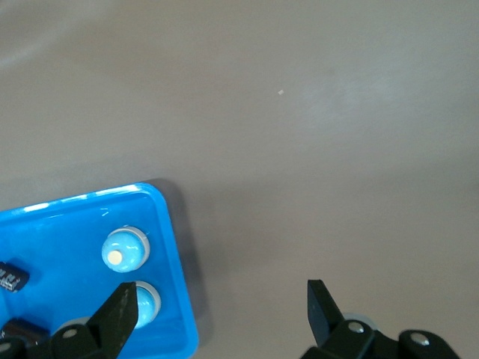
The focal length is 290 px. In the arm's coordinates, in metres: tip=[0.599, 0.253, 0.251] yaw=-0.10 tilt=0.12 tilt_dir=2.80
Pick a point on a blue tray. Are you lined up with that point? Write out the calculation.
Blue tray: pixel (54, 238)
Going straight down, the gripper lands at: (252, 207)
Gap right in the picture ≈ -0.304 m
Gap up in the picture ≈ -0.050 m
Picture right, in the arm's axes = (cos(yaw), sin(yaw)) = (cos(-0.10), sin(-0.10)) = (0.995, -0.100)
Picture up, in the arm's axes = (-sin(yaw), cos(yaw)) = (0.100, 0.995)
Move = gap right * picture right + gap up * picture up = -0.304 * (0.995, -0.100) + (-0.050) * (0.100, 0.995) = (-0.307, -0.019) m
Goal = tip + move = (0.599, 0.253) + (-0.307, -0.019) = (0.292, 0.234) m
Length of the move = sqrt((-0.307)^2 + (-0.019)^2) = 0.308 m
Lined up (within 0.02 m)? 0.308 >= 0.02, so no
